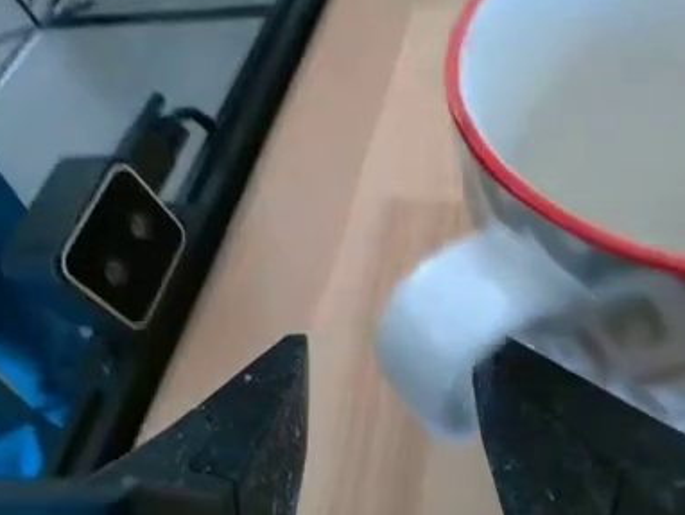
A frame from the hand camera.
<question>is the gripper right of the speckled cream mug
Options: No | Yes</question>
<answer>No</answer>
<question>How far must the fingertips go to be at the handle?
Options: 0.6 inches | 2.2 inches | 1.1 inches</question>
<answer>1.1 inches</answer>
